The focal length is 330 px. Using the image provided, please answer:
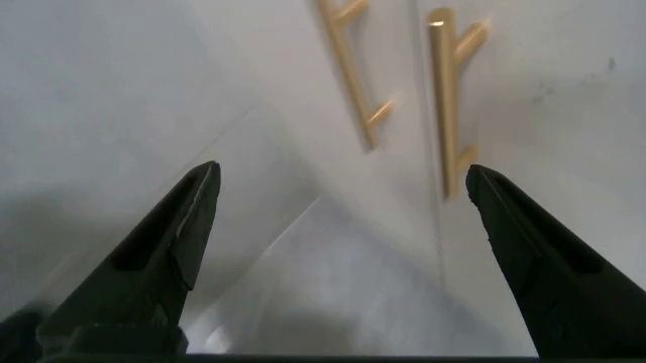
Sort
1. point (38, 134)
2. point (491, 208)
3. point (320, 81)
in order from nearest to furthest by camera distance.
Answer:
point (491, 208), point (320, 81), point (38, 134)

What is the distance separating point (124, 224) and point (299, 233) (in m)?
0.43

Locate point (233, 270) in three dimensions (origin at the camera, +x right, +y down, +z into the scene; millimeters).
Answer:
(-234, 238, 861)

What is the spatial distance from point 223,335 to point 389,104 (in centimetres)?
76.9

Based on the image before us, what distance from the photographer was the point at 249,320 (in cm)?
81.4

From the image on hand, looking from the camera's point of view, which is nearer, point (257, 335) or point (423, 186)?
point (423, 186)

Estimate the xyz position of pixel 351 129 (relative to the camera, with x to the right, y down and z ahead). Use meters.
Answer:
(0.031, -0.054, 0.358)

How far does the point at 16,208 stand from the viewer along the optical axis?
488 mm

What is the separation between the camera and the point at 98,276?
0.246 ft

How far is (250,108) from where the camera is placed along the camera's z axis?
63.7 centimetres

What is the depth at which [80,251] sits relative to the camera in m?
0.58

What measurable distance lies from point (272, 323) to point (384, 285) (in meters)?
0.28

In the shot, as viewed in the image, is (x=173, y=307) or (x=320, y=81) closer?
(x=173, y=307)

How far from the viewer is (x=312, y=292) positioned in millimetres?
801

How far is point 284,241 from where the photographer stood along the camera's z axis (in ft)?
2.96

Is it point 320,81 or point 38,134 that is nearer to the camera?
point 320,81

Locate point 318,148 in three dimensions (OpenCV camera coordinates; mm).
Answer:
(-7, -49, 524)

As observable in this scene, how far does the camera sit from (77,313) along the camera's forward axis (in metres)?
0.07

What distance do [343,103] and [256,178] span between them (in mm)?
458

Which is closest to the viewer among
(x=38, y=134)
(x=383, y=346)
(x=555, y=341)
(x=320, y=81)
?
(x=555, y=341)

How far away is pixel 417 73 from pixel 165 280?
191mm

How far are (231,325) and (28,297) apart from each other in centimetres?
41.1

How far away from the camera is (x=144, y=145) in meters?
0.55
